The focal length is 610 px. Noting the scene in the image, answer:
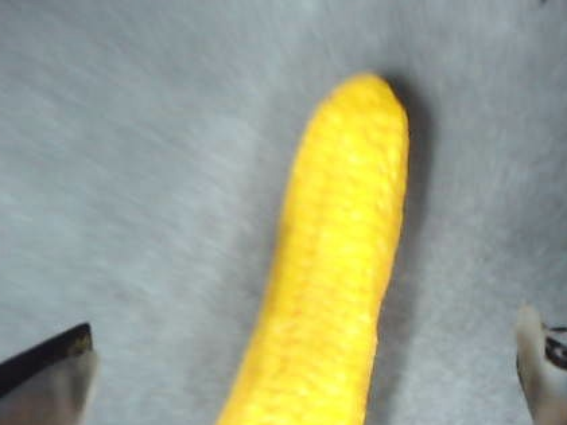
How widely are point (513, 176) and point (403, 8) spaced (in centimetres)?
6.5

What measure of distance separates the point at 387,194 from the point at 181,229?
0.246 feet

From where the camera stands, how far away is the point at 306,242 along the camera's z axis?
16.7 cm

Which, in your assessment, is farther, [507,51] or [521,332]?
[507,51]

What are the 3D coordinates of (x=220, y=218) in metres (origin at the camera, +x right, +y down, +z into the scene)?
(-0.021, 0.002, 0.203)

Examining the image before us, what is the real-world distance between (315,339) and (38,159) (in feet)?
0.385

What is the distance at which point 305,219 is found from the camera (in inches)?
6.61

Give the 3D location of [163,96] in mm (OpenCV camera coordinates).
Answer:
(-40, -39, 206)

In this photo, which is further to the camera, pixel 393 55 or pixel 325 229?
pixel 393 55

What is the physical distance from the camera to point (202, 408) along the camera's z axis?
20.3 cm

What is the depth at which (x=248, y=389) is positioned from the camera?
16.5cm

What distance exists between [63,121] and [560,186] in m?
0.165

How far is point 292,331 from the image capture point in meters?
0.164

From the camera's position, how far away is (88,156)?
8.26 inches

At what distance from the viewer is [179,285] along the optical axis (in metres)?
0.205

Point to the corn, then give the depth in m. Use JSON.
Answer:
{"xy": [322, 293], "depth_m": 0.164}

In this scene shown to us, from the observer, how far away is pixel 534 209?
18.8 cm
